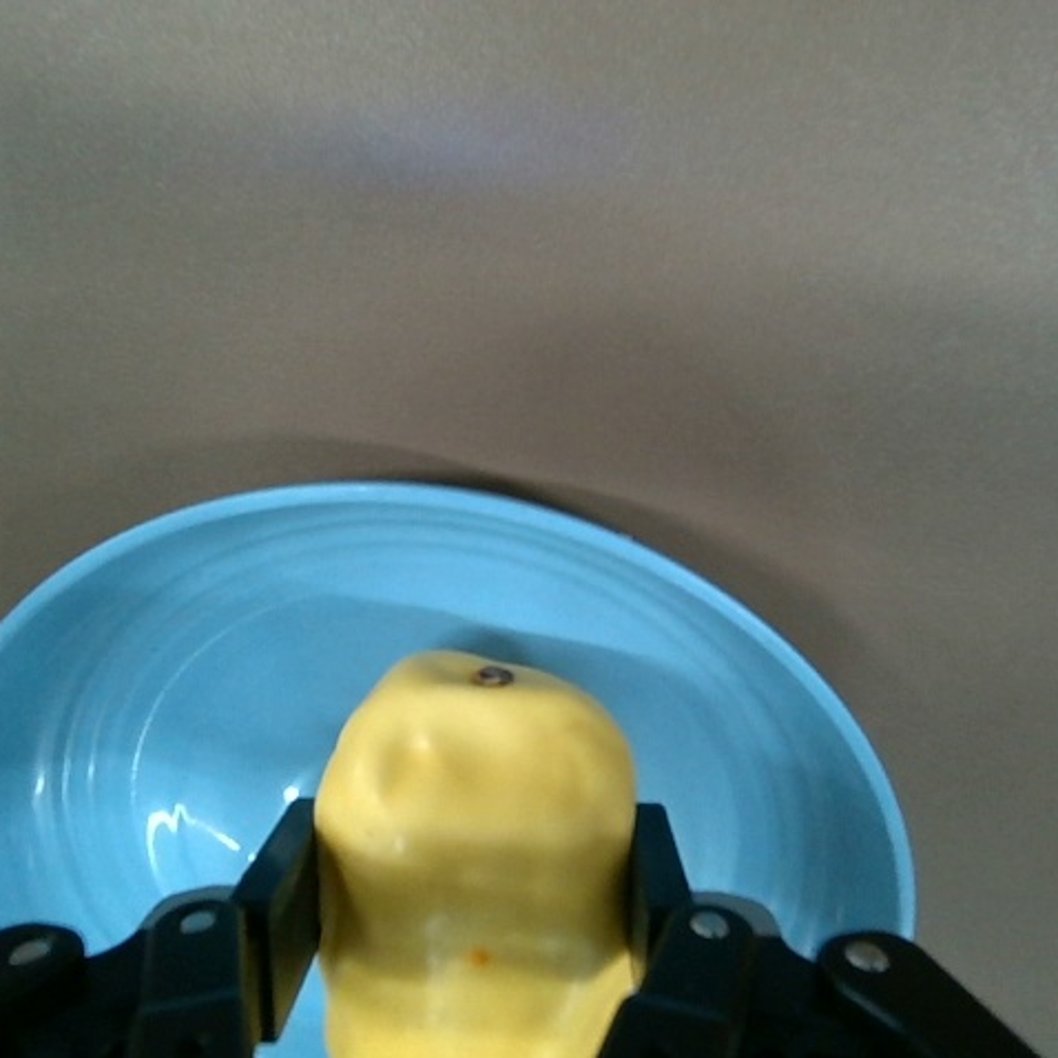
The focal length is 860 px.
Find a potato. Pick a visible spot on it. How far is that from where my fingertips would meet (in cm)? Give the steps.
Where the fingertips would meet: at (482, 846), depth ≈ 16.4 cm
Potato: at (474, 855), depth ≈ 13.3 cm
Forward = object depth - fingertip depth = 13.3 - 16.4 = -3.1 cm
Right of the fingertips ≈ 0.1 cm
Down from the fingertips ≈ -1.0 cm
Total distance = √(forward² + right² + down²) = √((-3.1)² + 0.1² + (-1.0)²) = 3.3 cm
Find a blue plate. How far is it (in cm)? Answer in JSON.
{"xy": [116, 687], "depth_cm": 17.7}
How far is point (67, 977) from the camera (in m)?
0.105
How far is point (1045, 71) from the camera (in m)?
0.129
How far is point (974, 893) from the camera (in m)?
0.192
